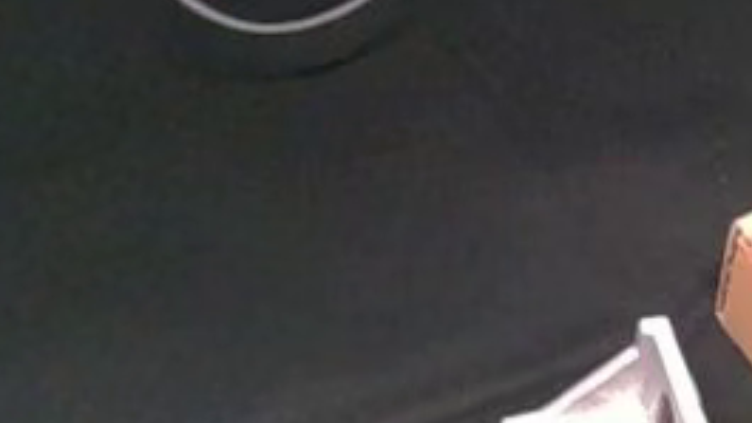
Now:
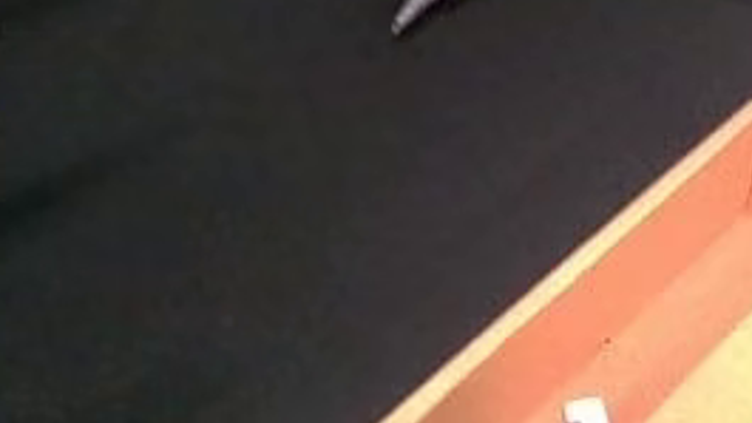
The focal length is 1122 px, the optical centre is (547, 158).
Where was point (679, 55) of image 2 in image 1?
out of view
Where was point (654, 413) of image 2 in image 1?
out of view
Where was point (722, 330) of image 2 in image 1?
out of view
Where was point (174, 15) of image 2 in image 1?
out of view
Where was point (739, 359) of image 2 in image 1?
out of view
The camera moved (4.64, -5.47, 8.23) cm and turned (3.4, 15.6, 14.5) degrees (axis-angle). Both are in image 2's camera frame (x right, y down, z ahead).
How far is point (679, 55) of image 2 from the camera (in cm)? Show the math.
Same point in image 1: out of view, so can't triangulate
Estimated depth ≈ 38.7 cm
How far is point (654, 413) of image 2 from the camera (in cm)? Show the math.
Same point in image 1: out of view, so can't triangulate
Estimated depth ≈ 28.1 cm
